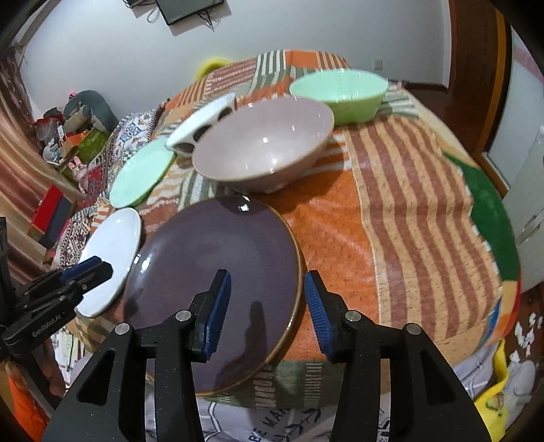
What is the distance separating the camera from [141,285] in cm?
19.5

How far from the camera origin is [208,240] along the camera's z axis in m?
0.20

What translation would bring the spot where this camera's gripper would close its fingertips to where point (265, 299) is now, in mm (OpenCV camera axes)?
(-2, 17, 18)

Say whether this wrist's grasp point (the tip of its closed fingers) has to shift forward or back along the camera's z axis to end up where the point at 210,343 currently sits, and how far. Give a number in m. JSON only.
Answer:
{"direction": "back", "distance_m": 0.063}

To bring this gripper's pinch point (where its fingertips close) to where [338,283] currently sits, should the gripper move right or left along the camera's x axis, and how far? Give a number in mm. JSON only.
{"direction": "right", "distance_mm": 52}

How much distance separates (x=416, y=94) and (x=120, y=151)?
7.123 feet

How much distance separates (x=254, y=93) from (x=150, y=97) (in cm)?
131.3

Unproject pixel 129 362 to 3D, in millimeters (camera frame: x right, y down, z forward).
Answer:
(-47, 47, 49)

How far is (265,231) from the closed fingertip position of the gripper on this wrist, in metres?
0.06

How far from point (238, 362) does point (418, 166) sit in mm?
240

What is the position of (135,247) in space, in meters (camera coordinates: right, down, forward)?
(-0.171, 0.028, 0.237)

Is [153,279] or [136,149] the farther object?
[136,149]

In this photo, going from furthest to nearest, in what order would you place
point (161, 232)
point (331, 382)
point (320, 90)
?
point (320, 90) > point (161, 232) > point (331, 382)

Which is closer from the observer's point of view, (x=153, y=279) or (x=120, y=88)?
(x=153, y=279)

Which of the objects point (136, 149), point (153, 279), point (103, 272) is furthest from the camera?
point (136, 149)

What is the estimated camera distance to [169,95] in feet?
4.11

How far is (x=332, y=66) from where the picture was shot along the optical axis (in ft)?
1.68

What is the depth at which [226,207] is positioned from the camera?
210 mm

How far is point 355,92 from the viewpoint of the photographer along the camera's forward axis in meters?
0.26

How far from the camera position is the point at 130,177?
1.264 ft

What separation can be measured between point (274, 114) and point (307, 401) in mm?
296

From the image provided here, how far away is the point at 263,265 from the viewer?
16.4cm

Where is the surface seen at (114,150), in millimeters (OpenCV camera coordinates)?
(-630, -312, 662)

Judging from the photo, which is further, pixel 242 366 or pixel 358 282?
pixel 358 282

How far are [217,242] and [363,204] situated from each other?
5.52 inches

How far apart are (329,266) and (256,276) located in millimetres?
57

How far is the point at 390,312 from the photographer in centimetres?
11.6
